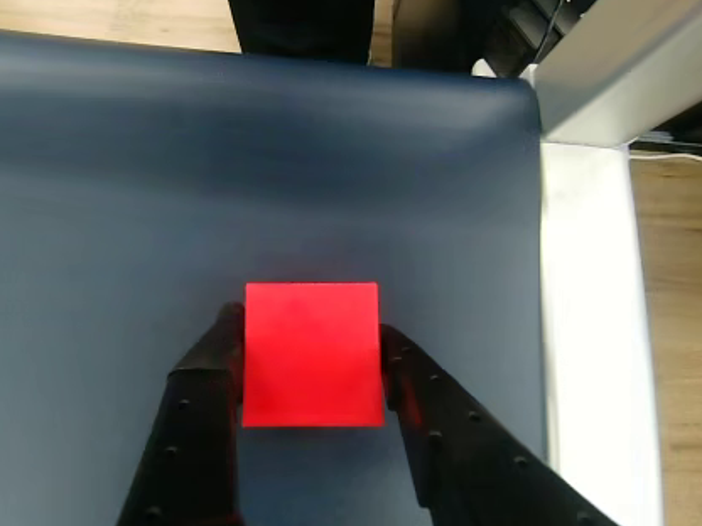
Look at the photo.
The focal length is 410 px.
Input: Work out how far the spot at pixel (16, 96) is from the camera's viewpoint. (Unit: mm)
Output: About 146 mm
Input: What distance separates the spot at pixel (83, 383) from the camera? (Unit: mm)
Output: About 146 mm
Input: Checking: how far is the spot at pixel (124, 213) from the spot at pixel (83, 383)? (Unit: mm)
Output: About 63 mm
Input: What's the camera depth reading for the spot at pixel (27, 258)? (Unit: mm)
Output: About 145 mm
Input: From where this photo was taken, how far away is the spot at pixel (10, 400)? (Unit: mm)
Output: About 142 mm
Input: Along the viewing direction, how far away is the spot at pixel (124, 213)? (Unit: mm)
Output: About 152 mm
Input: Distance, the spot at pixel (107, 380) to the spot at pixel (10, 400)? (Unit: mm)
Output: About 34 mm
